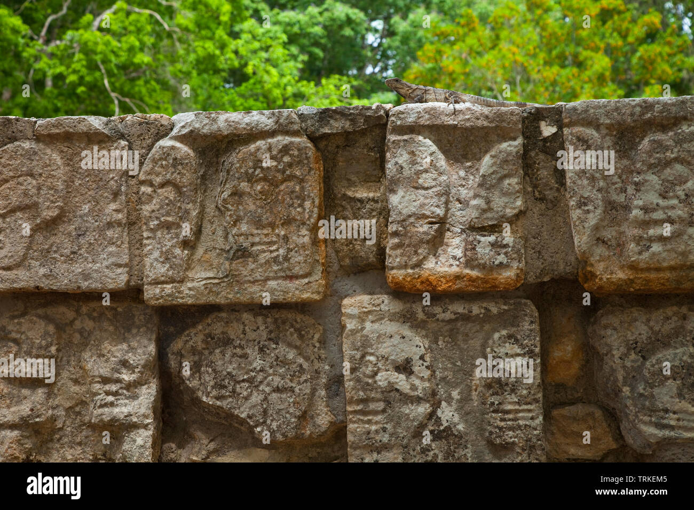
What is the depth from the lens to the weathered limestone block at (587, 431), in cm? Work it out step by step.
Opposite edges: (546, 434), (617, 435)
Actual span across the view ≈ 29.3 cm
Span in the image = √((617 − 546)² + (435 − 434)²) = 71 px
Focal length ≈ 690 px
Distance = focal length × actual span ÷ span in the image = 690 × 29.3 ÷ 71 = 284.7 cm
